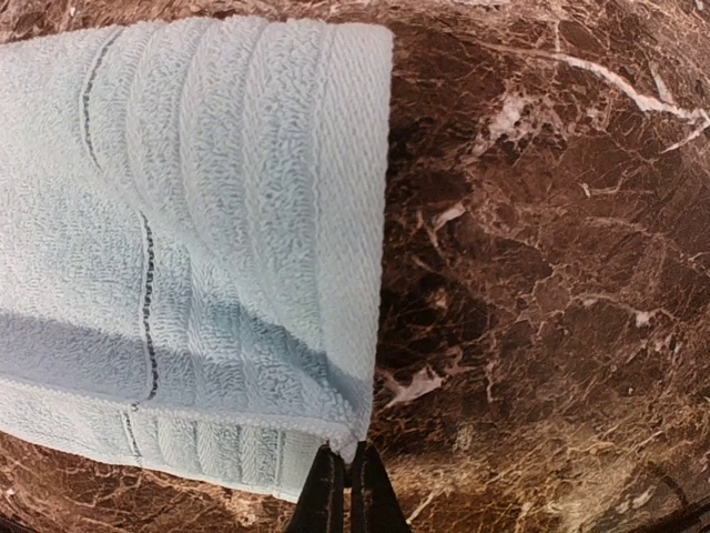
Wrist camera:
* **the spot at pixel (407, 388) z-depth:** 11.7 cm
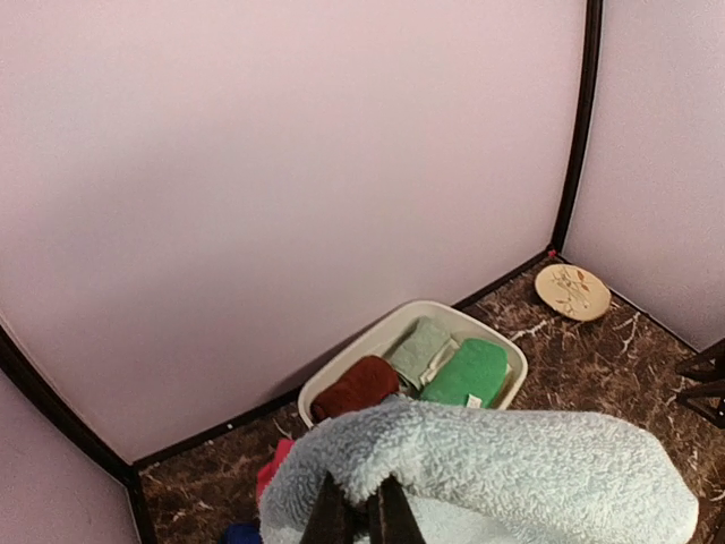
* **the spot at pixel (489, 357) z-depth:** 61.9 cm
